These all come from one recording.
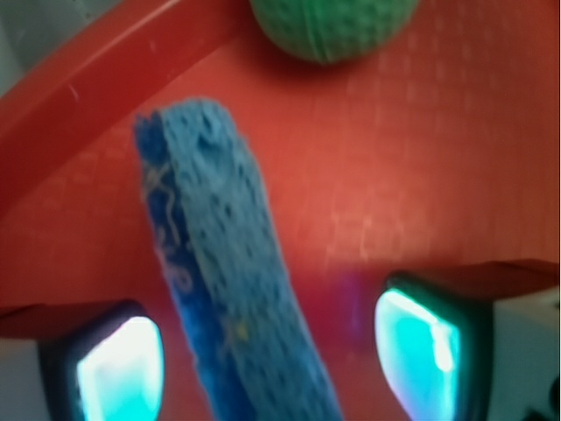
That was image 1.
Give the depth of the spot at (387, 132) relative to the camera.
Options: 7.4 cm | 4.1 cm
7.4 cm
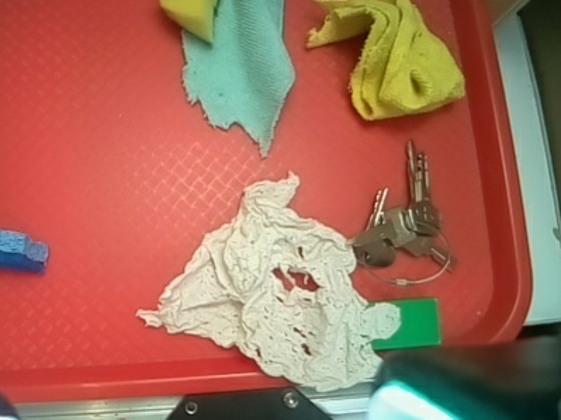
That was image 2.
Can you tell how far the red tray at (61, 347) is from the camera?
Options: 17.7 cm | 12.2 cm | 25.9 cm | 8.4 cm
25.9 cm
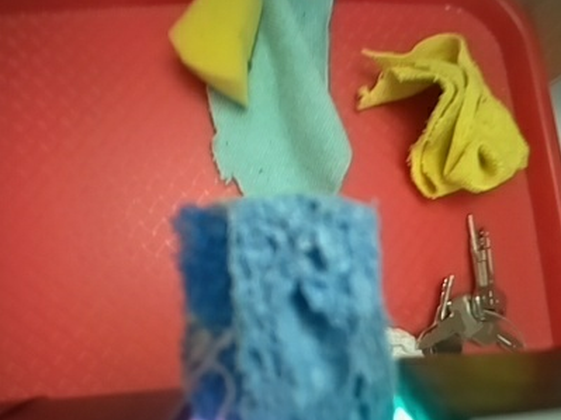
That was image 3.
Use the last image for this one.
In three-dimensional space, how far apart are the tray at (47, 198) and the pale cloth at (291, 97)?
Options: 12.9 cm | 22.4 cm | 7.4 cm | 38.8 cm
12.9 cm
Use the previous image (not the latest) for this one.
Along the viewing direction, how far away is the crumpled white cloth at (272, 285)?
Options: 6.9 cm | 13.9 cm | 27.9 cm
27.9 cm
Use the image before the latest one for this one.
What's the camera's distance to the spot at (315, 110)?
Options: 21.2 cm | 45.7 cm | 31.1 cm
31.1 cm
